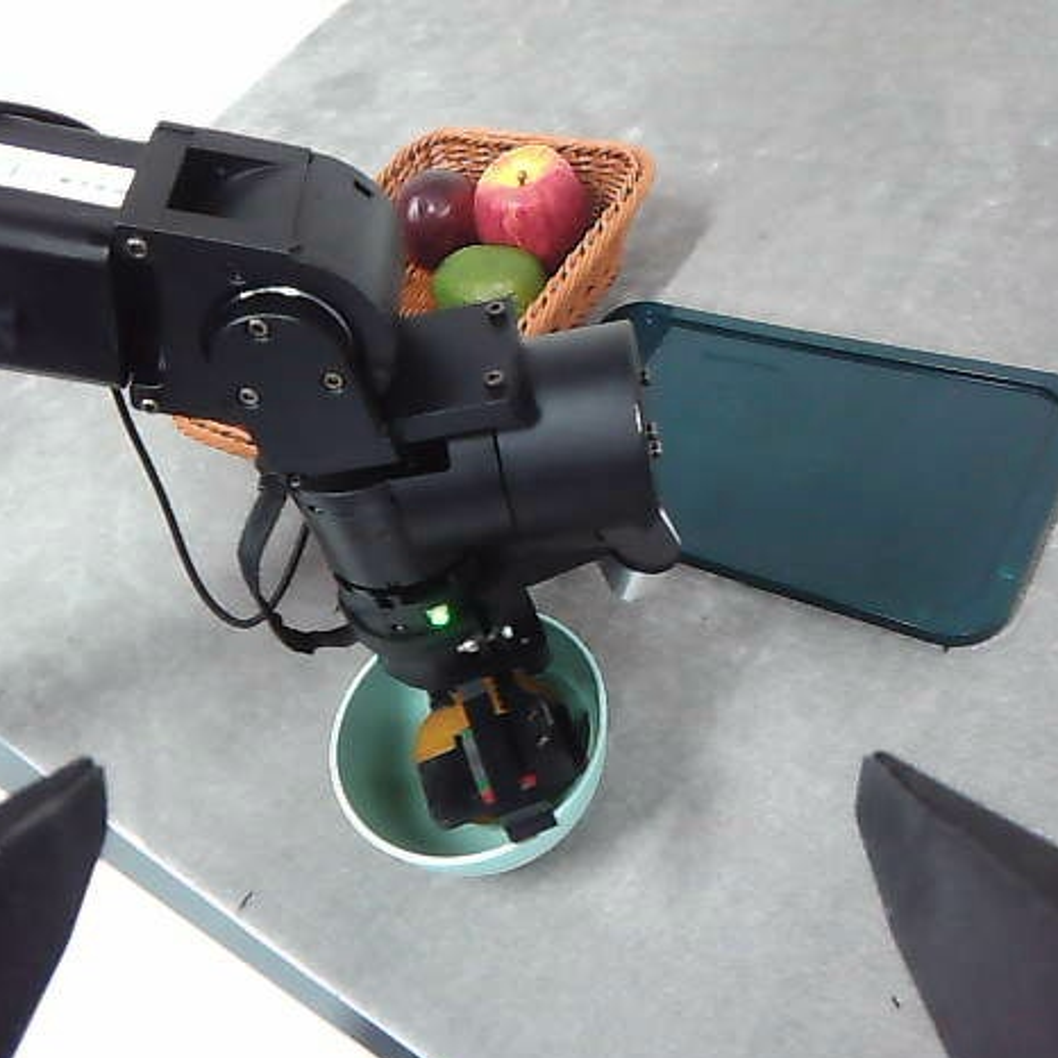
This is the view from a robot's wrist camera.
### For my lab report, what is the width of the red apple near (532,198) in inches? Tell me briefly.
Something like 2.7 inches.

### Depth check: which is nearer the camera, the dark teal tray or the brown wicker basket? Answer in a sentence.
The dark teal tray is closer.

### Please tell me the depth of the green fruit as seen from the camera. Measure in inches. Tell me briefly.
About 23.5 inches.

